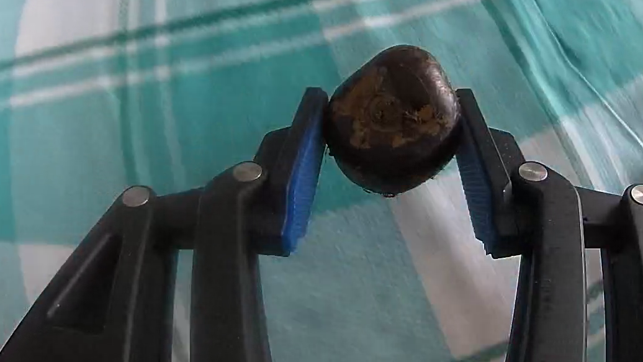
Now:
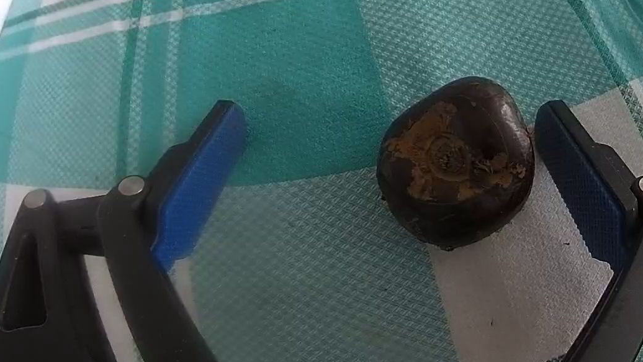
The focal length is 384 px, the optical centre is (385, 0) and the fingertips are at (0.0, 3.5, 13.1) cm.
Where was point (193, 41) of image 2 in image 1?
[187, 99]
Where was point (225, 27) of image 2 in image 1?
[216, 86]
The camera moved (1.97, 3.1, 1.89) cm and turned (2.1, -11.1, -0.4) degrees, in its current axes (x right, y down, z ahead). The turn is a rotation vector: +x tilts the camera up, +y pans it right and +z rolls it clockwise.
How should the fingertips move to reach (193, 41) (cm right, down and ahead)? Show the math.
In image 1: (187, 99)
Lens distortion: too large to triangulate
Estimated depth ~ 13.6 cm
Right of the camera ~ -7.5 cm
Down from the camera ~ 1.6 cm
From the fingertips = (right, down, depth) - fingertips = (-7.5, 1.6, 13.6) - (0.0, 3.5, 13.1) = (-7.5, -1.9, 0.5) cm
Between the fingers? no
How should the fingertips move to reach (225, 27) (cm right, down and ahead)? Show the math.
In image 1: (216, 86)
Lens distortion: too large to triangulate
Estimated depth ~ 14.0 cm
Right of the camera ~ -6.2 cm
Down from the camera ~ 1.1 cm
From the fingertips = (right, down, depth) - fingertips = (-6.2, 1.1, 14.0) - (0.0, 3.5, 13.1) = (-6.2, -2.4, 0.9) cm
Between the fingers? no
